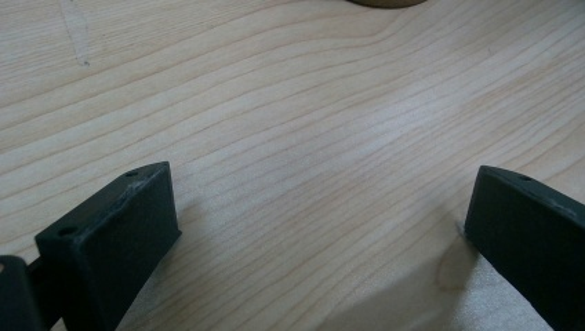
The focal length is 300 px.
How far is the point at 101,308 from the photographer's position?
0.057m

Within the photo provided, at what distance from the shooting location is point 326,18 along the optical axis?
137 mm

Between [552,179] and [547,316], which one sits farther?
[552,179]

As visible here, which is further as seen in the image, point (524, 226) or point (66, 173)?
point (66, 173)

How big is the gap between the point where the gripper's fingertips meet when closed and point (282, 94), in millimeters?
38

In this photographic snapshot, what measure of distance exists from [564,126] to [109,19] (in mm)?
197

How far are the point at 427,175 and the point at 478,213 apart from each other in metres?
0.026

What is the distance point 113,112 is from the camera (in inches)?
4.53

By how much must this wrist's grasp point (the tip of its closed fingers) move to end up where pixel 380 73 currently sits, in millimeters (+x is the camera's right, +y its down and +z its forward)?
(26, -45, 11)

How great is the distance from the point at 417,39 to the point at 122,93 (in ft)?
0.418

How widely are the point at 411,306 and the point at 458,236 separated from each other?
0.092 feet

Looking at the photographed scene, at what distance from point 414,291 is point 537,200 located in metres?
0.043

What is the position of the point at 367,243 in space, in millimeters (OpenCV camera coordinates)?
(24, 25, 95)

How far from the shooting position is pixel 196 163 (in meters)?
0.106

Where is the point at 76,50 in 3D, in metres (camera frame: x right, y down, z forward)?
(-0.093, -0.050, 0.128)

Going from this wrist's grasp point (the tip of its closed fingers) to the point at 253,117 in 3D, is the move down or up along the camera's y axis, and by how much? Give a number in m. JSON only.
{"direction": "up", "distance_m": 0.025}

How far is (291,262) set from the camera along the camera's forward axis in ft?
0.304

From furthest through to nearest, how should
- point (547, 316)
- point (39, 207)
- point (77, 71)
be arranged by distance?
point (77, 71), point (39, 207), point (547, 316)

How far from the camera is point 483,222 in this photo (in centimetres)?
7.9

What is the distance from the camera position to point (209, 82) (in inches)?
4.77

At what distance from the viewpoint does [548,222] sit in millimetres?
61

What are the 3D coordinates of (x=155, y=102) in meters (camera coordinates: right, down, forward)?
(-0.053, -0.024, 0.117)

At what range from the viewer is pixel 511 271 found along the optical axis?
0.071 m

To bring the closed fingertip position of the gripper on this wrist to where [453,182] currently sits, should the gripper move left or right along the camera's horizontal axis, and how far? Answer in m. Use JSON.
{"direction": "right", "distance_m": 0.046}

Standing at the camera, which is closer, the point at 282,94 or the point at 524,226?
the point at 524,226

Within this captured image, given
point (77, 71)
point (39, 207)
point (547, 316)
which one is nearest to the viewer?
point (547, 316)
